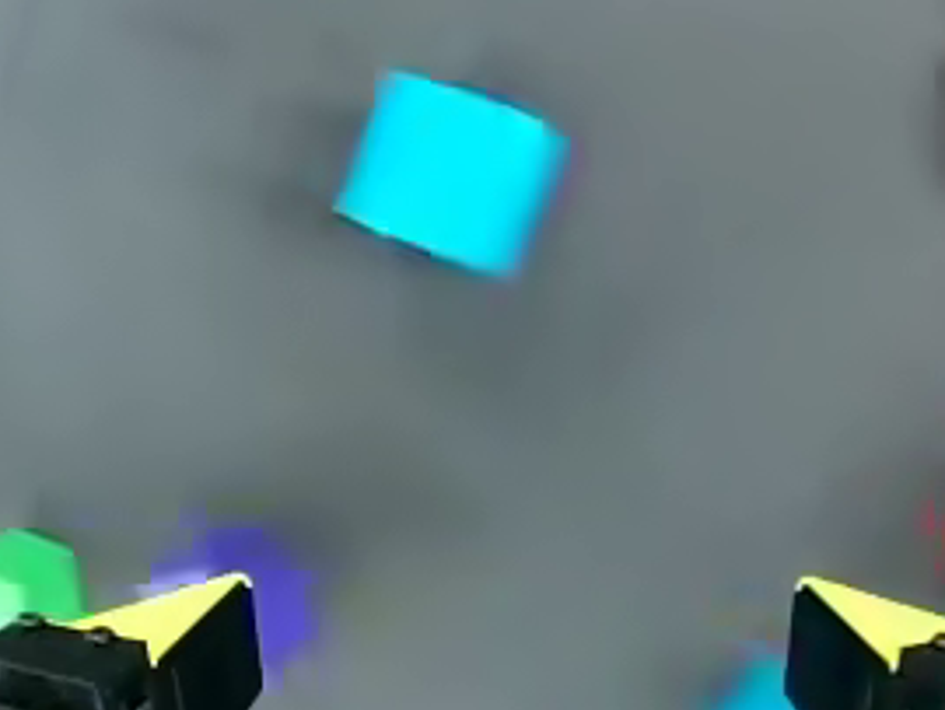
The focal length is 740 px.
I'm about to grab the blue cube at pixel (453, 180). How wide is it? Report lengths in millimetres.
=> 37
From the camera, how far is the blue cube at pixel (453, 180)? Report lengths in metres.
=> 0.134
